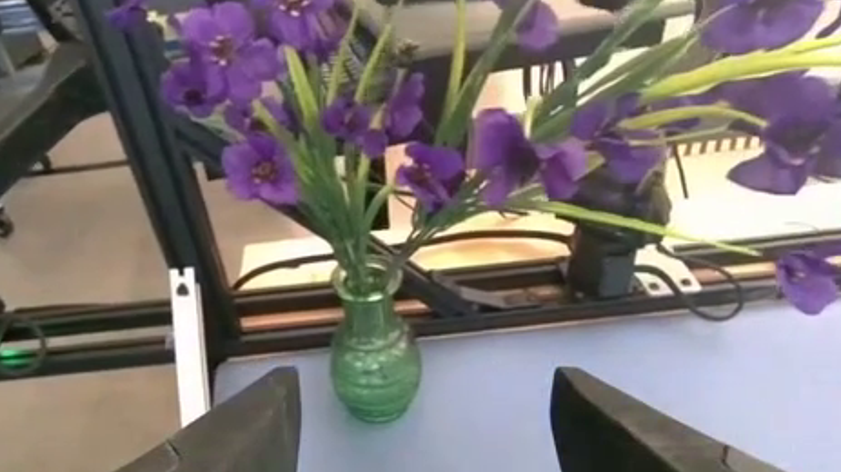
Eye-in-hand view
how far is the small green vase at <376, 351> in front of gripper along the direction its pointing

approx. 11.5 inches

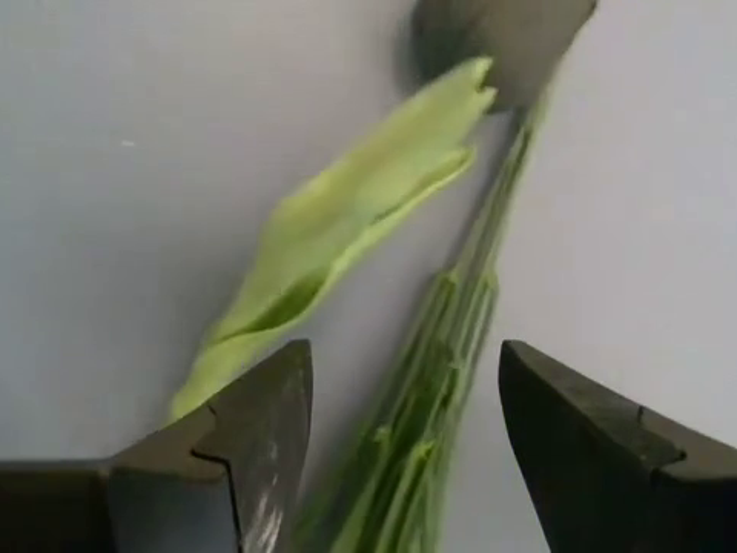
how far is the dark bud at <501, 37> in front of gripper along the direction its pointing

approx. 1.3 inches

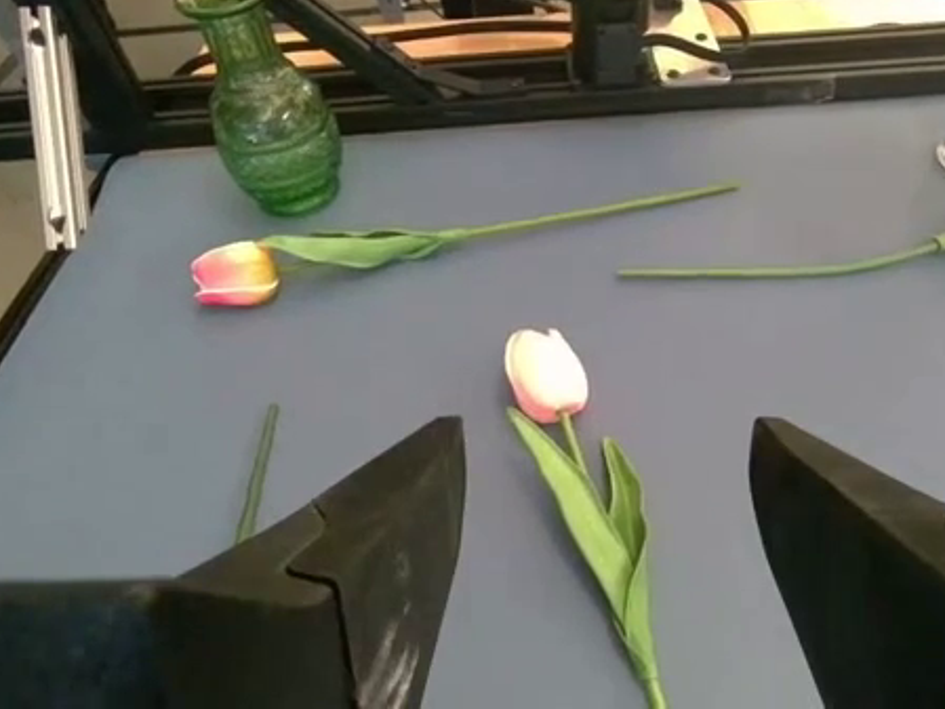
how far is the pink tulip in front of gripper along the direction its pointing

approx. 7.7 inches

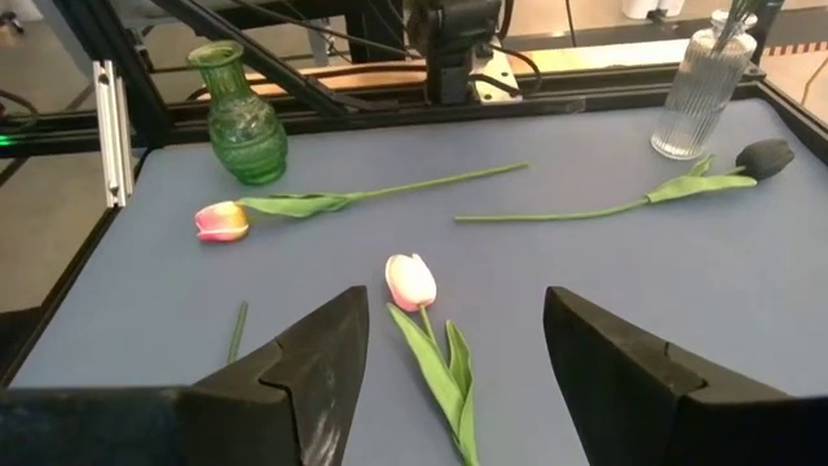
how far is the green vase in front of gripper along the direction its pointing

approx. 12.5 inches

